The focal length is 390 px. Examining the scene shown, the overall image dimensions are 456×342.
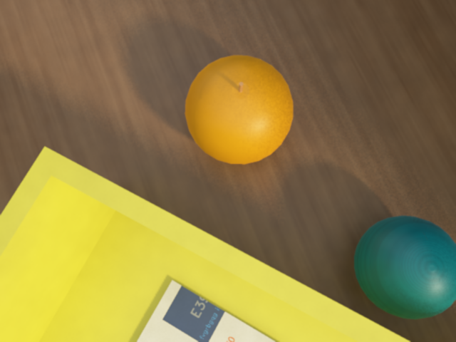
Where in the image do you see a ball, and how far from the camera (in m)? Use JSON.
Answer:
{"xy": [407, 267], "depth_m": 0.230}

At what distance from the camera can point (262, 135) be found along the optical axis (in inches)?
9.89

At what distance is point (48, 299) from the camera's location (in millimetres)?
257

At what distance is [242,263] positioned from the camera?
0.176 metres

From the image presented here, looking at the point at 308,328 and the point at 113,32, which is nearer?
the point at 308,328

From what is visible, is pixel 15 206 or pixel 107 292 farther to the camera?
pixel 107 292

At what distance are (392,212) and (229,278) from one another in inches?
5.32

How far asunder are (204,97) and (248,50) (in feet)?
0.329

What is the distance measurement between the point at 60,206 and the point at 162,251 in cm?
10.1

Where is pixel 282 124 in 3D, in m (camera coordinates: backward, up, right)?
(-0.257, 0.031, 0.036)

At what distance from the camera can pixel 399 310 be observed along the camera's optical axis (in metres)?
0.240

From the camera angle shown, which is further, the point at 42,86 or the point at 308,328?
the point at 42,86

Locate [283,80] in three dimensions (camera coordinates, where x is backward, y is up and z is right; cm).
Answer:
(-26.3, 6.1, 3.7)

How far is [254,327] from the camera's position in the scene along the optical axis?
281 millimetres

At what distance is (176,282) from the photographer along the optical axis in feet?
0.941

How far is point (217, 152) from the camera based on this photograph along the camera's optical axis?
0.862 ft

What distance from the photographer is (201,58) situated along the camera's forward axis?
327 millimetres

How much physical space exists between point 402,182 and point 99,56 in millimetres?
268
